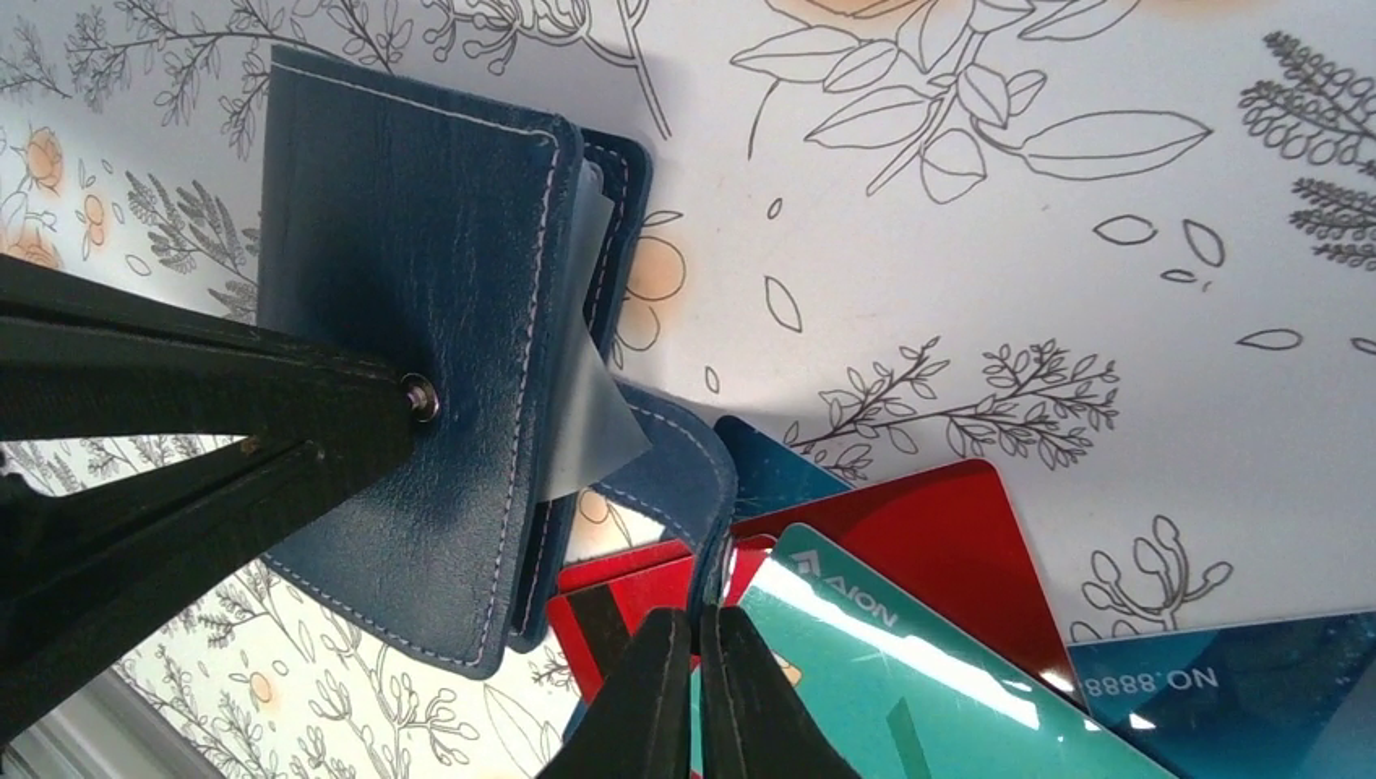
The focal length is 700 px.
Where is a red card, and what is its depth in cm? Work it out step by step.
Location: (924, 526)
Endpoints: (909, 591), (970, 460)
Size in pixels = √((970 − 909)² + (591 − 460)²) = 145 px
True size ≈ 2.2 cm
Distance = focal length × true size ÷ size in pixels = 700 × 2.2 ÷ 145 = 10.6 cm
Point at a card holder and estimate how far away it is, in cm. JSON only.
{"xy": [417, 174], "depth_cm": 11.2}
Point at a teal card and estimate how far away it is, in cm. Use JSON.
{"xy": [928, 713], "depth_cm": 10.7}
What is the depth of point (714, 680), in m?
0.073
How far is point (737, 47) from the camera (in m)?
0.106
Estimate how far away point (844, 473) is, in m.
0.111
